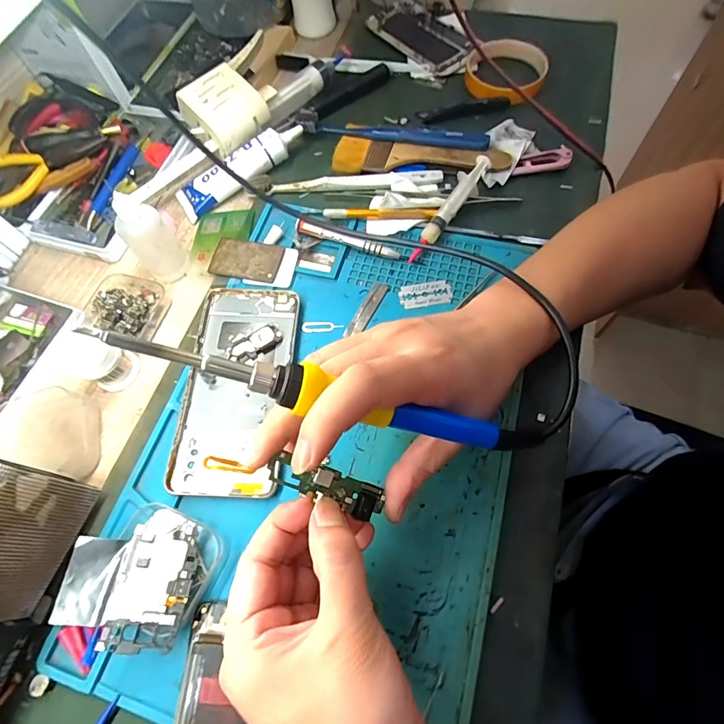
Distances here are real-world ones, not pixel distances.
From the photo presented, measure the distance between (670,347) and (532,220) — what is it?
0.967 meters

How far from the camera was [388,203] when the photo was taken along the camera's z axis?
1.216 ft

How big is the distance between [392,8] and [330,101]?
0.608 feet

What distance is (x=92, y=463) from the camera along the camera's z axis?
300 mm

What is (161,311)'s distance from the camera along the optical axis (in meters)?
0.356

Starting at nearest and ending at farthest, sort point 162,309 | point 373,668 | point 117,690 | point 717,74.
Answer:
point 373,668, point 117,690, point 162,309, point 717,74

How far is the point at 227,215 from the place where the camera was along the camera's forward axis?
1.261 ft

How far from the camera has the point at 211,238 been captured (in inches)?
14.79

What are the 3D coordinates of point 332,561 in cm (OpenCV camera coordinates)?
(-1.3, 8.6, 17.7)

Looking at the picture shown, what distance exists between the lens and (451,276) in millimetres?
338

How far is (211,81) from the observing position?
385 mm

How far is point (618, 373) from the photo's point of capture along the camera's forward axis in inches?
42.87

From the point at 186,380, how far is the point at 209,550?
12.0 cm

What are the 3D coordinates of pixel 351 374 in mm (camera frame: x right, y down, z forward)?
(-4, 5, 168)

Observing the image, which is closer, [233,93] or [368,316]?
[368,316]

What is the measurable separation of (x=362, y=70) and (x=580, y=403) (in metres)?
0.483

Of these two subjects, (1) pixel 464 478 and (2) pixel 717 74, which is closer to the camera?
(1) pixel 464 478

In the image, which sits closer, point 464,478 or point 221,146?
point 464,478

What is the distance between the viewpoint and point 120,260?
0.381 metres

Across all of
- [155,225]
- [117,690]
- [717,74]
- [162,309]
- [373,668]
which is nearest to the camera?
[373,668]

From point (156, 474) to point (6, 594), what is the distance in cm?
9.8

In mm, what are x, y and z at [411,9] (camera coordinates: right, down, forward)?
(60, -424, 497)

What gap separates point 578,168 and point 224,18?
0.418 m
